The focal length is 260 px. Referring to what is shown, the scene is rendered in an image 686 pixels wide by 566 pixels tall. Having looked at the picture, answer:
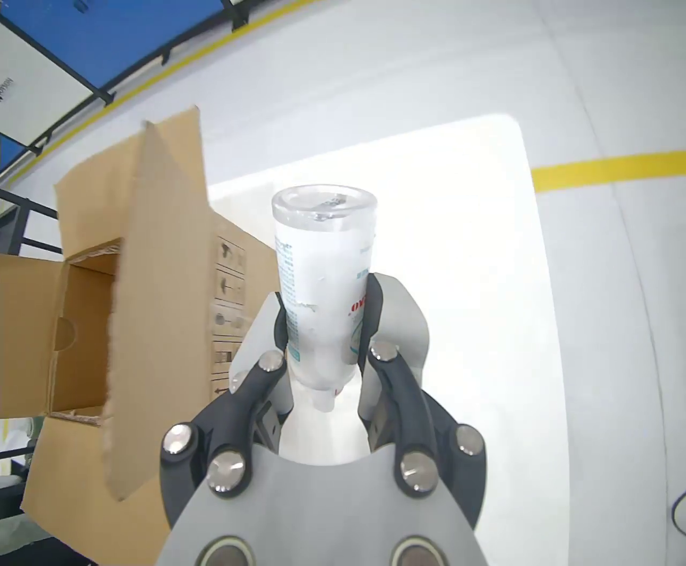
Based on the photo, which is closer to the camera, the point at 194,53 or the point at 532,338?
the point at 532,338

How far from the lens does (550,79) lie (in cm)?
97.2

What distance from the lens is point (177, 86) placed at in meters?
1.868

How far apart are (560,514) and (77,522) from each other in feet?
1.651

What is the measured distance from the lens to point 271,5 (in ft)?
5.547

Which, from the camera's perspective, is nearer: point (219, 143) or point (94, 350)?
point (94, 350)

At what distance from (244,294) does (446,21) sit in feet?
5.683

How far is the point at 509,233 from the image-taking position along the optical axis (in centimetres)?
31.5

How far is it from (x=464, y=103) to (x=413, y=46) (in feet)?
1.567

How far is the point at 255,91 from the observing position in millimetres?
1558

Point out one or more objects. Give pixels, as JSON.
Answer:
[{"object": "clear white-labelled bottle", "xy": [321, 278]}]

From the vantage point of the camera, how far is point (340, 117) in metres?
1.291

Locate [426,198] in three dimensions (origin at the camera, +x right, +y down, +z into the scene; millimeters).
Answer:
(130, -116, 360)

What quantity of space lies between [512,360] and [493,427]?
7.8 cm

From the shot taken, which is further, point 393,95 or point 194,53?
point 194,53

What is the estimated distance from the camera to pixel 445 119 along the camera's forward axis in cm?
108.1

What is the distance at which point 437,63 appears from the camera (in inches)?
45.77

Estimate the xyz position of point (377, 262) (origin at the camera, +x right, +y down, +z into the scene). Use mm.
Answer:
(60, -25, 369)
